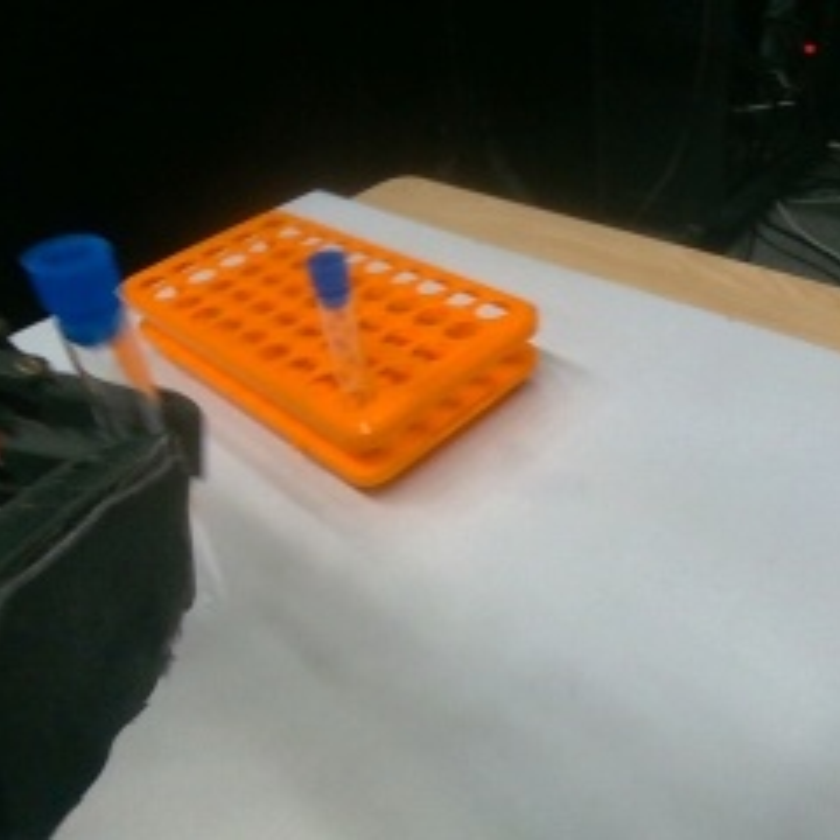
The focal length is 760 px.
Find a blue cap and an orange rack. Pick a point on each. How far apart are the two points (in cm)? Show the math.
Blue cap: at (68, 264), depth ≈ 15.1 cm
Orange rack: at (222, 299), depth ≈ 43.1 cm
Gap across the image ≈ 7.5 cm
Depth gap = 43.1 - 15.1 = 28.0 cm
Straight-line distance = √(gap across the image² + depth gap²) = √(7.5² + 28.0²) = 29.0 cm
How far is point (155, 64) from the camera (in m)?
1.08
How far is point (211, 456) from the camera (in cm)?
39.7
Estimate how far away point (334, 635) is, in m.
0.30
